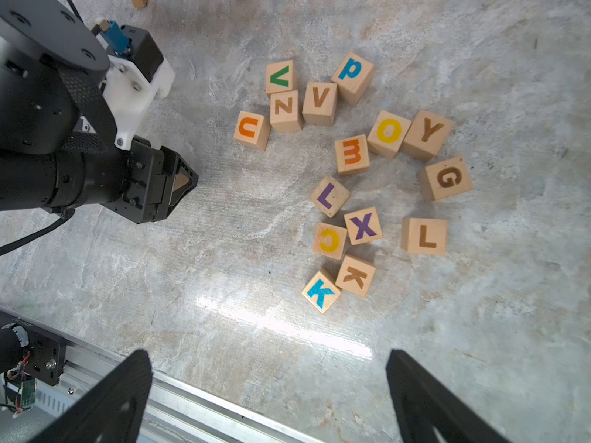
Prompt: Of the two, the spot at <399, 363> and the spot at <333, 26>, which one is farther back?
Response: the spot at <333, 26>

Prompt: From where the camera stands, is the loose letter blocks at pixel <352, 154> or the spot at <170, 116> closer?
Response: the loose letter blocks at pixel <352, 154>

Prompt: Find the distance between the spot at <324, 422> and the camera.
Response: about 28.1 cm

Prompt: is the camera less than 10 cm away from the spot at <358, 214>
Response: no

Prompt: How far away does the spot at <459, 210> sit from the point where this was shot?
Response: about 25.5 cm

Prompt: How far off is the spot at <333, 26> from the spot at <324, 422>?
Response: about 41.0 cm

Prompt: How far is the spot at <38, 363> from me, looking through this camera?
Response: about 35.9 cm

